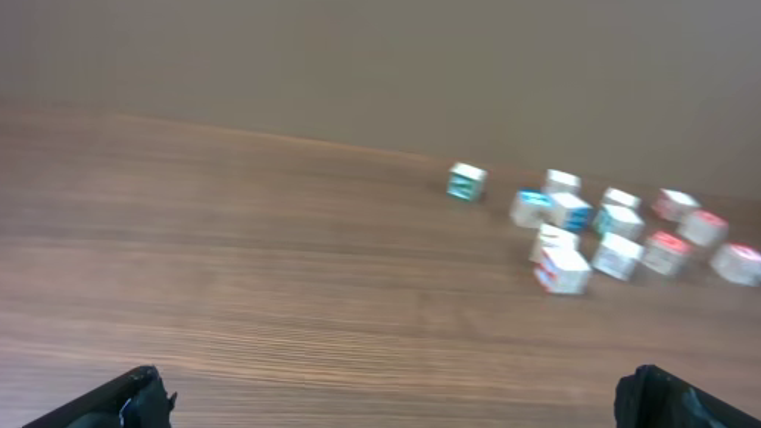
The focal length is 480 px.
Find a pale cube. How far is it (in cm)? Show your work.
Location: (738, 264)
Opposite edges: (731, 281), (748, 247)
Size in the image = sqrt((748 - 731)^2 + (281 - 247)^2) = 38 px
Physical size ≈ 4.0 cm
Depth = focal length * physical size / size in the image = 480 * 4.0 / 38 = 50.5 cm
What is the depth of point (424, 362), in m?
0.332
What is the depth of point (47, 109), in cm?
54.9
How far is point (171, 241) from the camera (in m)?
0.392
